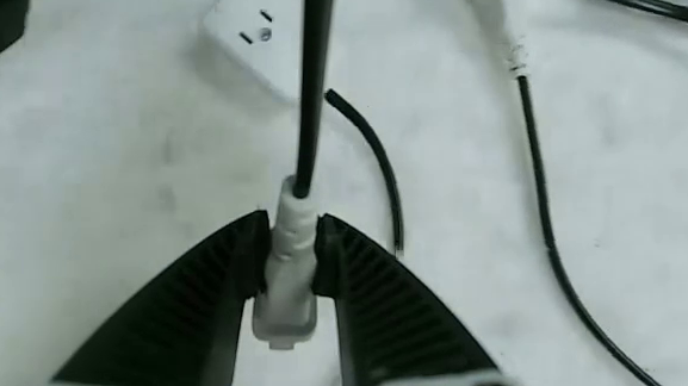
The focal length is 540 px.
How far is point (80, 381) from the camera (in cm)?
7.9
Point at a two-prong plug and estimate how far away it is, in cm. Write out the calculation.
Location: (284, 294)
Edges: (266, 261), (317, 265)
Span in pixels = √((317 − 266)² + (265 − 261)²) = 51 px
Physical span ≈ 1.2 cm
Distance from the camera = focal length × physical span / span in pixels = 540 × 1.2 / 51 = 12.7 cm
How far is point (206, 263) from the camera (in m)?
0.11
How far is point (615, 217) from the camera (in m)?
0.20
